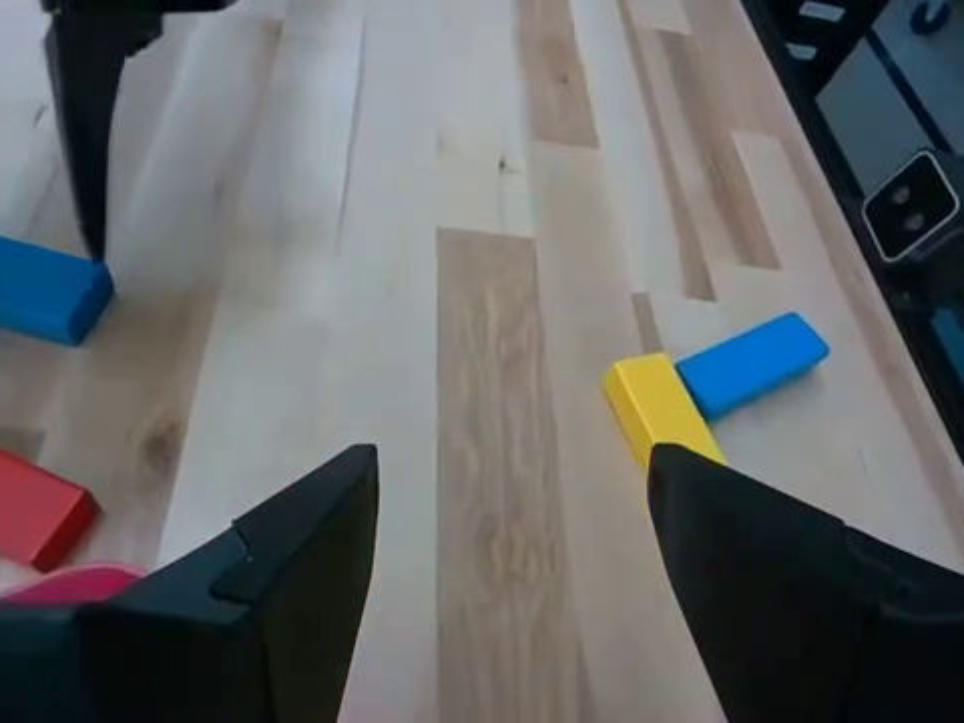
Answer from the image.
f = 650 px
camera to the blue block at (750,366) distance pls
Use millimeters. ~266 mm.
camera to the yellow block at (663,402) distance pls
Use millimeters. ~247 mm.
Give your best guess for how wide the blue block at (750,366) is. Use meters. ~0.028 m.
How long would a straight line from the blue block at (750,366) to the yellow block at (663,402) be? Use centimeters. ~4.8 cm.
